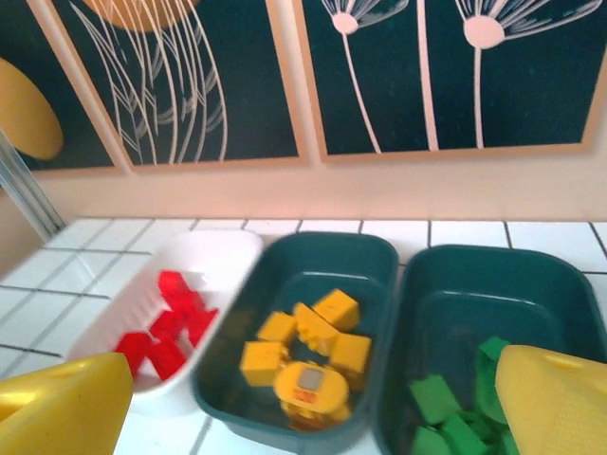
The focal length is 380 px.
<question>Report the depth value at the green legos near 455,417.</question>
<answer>Seen from the camera, the green legos near 455,417 lies at a depth of 294 millimetres.</answer>
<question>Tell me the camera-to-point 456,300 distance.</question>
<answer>The camera is separated from point 456,300 by 417 millimetres.</answer>
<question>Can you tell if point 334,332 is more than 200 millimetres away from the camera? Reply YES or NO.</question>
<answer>YES.</answer>
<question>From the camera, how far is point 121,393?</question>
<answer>Relative to the camera, point 121,393 sits at a depth of 89 millimetres.</answer>
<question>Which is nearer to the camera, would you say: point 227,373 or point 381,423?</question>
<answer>For point 227,373 versus point 381,423, closer to the camera is point 381,423.</answer>
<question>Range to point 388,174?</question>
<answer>From the viewpoint of this photo, point 388,174 is 526 millimetres away.</answer>
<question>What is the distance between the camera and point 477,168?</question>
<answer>From where the picture was taken, point 477,168 is about 485 millimetres away.</answer>
